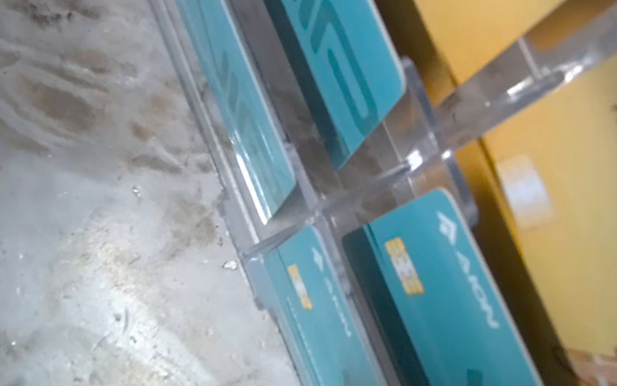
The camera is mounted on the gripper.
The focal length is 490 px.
(1) Please report the distance between the lens and the spot at (27, 329). I need it in m. Leave out the unit.
Solution: 0.168
(2) Which one is farther, camera-wise: the spot at (376, 239) or the spot at (531, 247)?
Solution: spot at (376, 239)
(3) distance camera the spot at (50, 374)
I need it in m. Leave out the unit.
Solution: 0.166
(4) please estimate depth for the spot at (551, 362)
I need it in m. Leave out the unit.
Solution: 0.078
(5) Depth reading at the spot at (129, 132) in m? Leave out the unit.
Solution: 0.163
(6) Say how far the spot at (531, 247) is from the spot at (551, 362). I need it in m. Leave out the unit.
Solution: 0.020
(7) What's the z-distance of the spot at (605, 259) from the camera in m? Leave out the unit.
Solution: 0.062
